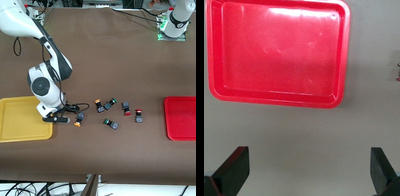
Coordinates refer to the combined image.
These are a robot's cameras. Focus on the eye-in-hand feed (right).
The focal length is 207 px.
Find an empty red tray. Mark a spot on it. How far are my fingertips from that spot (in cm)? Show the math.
Where the fingertips would meet: pixel (310, 151), depth ≈ 16.4 cm
Empty red tray: pixel (278, 98), depth ≈ 52.6 cm
Ahead = object depth - fingertip depth = 52.6 - 16.4 = 36.2 cm
Right of the fingertips ≈ -10.3 cm
Down from the fingertips ≈ 0.0 cm
Total distance = √(ahead² + right² + down²) = √(36.2² + (-10.3)² + 0.0²) = 37.6 cm
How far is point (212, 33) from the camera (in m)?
0.473
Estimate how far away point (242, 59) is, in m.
0.520
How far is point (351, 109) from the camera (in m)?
0.555
